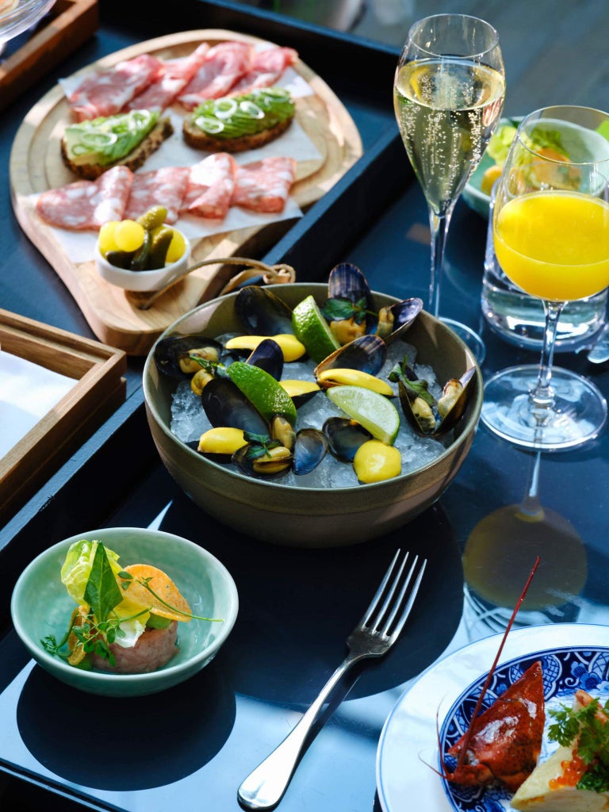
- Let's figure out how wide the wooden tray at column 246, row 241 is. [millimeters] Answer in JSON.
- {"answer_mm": 269}
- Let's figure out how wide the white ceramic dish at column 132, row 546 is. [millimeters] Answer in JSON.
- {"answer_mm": 120}
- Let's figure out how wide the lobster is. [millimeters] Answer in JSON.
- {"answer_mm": 50}
